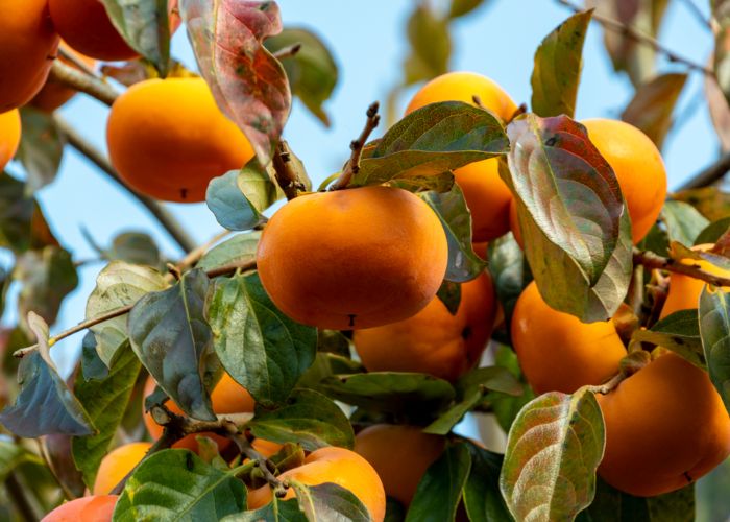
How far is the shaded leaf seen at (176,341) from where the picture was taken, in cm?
roughly 61.4 cm
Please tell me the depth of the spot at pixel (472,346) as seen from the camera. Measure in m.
roughly 0.769 m
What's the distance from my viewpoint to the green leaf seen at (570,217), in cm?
roughly 61.2 cm
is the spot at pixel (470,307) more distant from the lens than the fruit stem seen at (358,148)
yes
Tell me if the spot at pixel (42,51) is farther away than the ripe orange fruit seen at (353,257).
yes
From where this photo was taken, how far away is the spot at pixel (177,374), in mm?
roughly 606 mm
